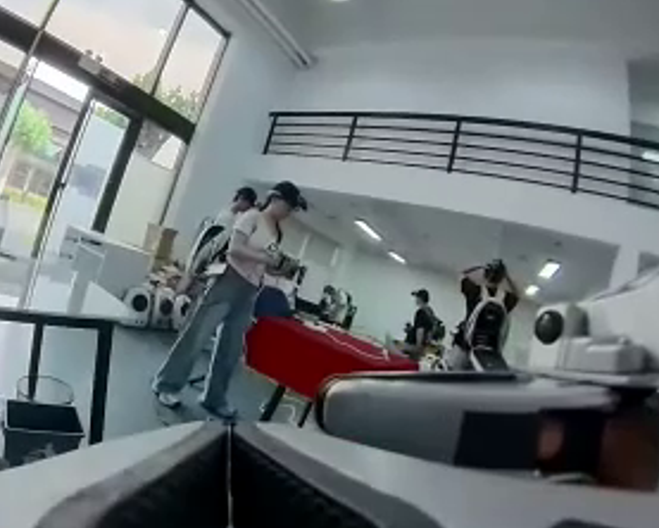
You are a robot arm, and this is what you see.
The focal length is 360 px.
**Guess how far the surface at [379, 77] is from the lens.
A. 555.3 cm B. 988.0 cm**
A

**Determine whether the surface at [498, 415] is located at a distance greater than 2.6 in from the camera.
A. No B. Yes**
B

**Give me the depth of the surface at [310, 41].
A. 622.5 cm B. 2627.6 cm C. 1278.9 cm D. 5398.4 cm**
A

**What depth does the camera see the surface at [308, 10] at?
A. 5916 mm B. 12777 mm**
A

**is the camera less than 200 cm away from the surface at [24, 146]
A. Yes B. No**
B

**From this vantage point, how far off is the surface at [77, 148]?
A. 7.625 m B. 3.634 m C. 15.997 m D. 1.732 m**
B

